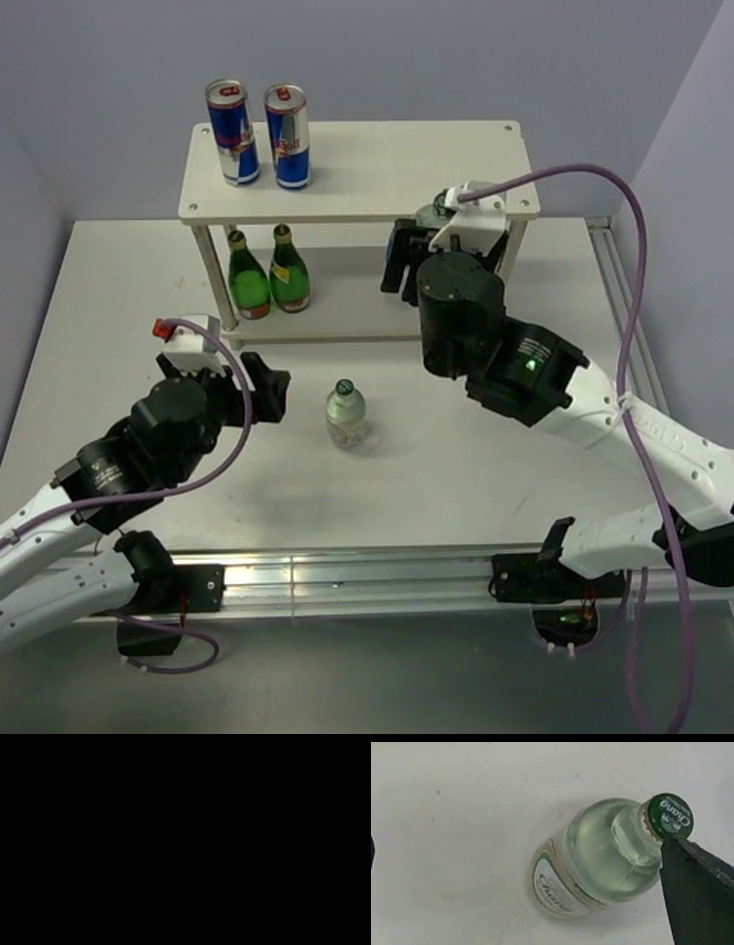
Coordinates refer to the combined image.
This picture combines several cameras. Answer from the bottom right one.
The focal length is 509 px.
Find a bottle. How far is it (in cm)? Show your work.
Pixel: (602, 860)
Edges: (596, 803), (628, 900)
Span in pixels = √((628 - 596)² + (900 - 803)²) = 102 px
Real span ≈ 6.1 cm
Distance from the camera = focal length · real span / span in pixels = 509 · 6.1 / 102 = 30.4 cm
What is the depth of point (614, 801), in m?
0.308
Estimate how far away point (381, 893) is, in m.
0.361
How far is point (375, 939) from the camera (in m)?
0.349
